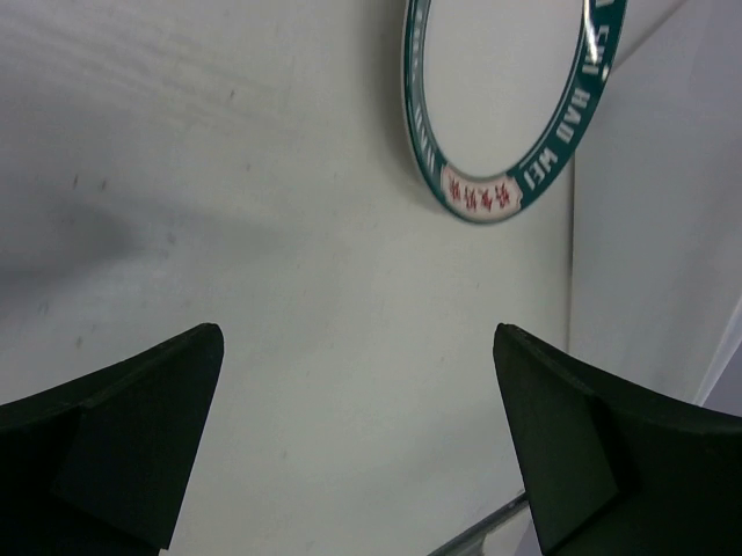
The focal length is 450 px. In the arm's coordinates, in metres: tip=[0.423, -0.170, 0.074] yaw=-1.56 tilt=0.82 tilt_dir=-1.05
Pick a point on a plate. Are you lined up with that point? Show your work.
Plate: at (510, 104)
Going straight down, the gripper lands at: (248, 263)
Offset right in the image ≈ 0.181 m
Offset up in the image ≈ 0.046 m
Image right, in the arm's axes = (cos(yaw), sin(yaw)) = (cos(-1.56), sin(-1.56)) = (0.011, -1.000)
Image up, in the arm's axes = (-sin(yaw), cos(yaw)) = (1.000, 0.011)
Move = offset right × image right + offset up × image up = 0.181 × (0.011, -1.000) + 0.046 × (1.000, 0.011) = (0.048, -0.180) m
New position = tip + move = (0.423, -0.170) + (0.048, -0.180) = (0.471, -0.350) m
Length of the move = √(0.048² + (-0.180)²) = 0.186 m
Lined up (within 0.02 m)? 0.186 ≥ 0.02, so no
